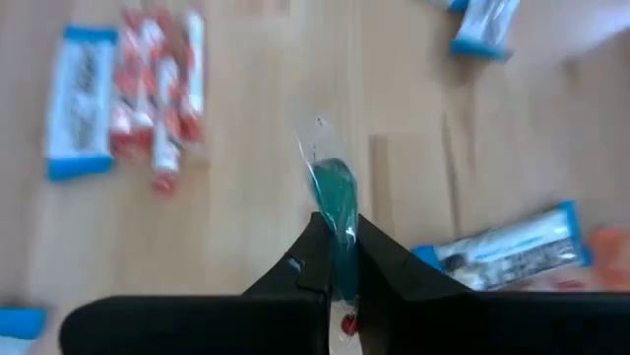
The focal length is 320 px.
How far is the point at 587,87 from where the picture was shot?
0.192m

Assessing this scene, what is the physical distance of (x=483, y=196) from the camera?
17.5 cm

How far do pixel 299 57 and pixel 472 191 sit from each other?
0.410 ft

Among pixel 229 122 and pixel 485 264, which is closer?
pixel 485 264

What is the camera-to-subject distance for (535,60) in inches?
7.68

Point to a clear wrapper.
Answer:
[334,190]

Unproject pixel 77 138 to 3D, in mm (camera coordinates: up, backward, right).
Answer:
(20, -168, -125)

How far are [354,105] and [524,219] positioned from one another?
0.361 ft

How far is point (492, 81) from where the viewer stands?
19.1cm

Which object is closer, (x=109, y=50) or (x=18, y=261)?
(x=18, y=261)

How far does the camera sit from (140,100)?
0.173m

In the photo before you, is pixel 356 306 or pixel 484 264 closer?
pixel 356 306

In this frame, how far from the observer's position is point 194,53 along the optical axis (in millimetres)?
181

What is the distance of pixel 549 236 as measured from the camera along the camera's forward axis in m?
0.160

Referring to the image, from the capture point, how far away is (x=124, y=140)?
0.169 metres

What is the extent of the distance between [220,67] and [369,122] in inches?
3.68

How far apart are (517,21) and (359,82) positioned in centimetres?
11.1

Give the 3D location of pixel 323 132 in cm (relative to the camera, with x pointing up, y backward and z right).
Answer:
(2.4, -18.1, 0.6)
